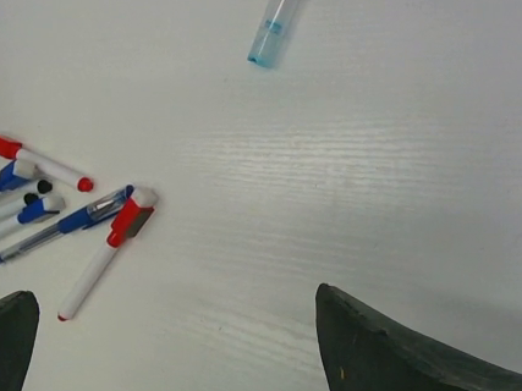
how much left or right till im lined up with the blue-grip pen near column 106, row 208
(A) left 45 mm (B) right 45 mm
Answer:
A
whats the distance to the white-and-red pen near column 136, row 211 from the gripper fingers
(A) 127 mm (B) 59 mm
Answer:
A
hmm, the red cap near column 3, row 147... left of my hand or right?
(A) right (B) left
Answer:
B
How far is the red cap near column 3, row 147 from where the picture was taken?
(A) 741 mm (B) 341 mm
Answer:
B
